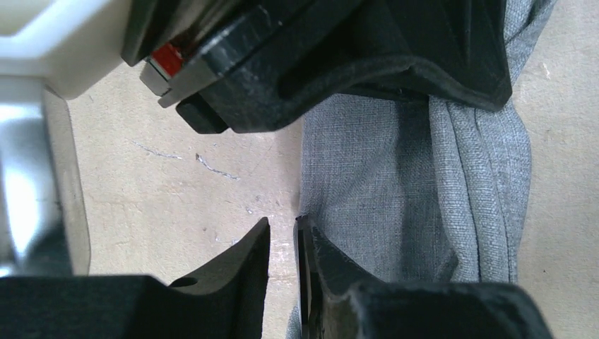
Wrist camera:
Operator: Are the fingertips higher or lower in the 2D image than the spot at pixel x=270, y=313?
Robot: higher
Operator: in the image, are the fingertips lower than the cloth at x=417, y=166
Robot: yes
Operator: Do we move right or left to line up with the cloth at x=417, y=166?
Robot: right
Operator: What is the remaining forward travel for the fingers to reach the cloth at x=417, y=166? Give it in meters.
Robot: 0.018 meters
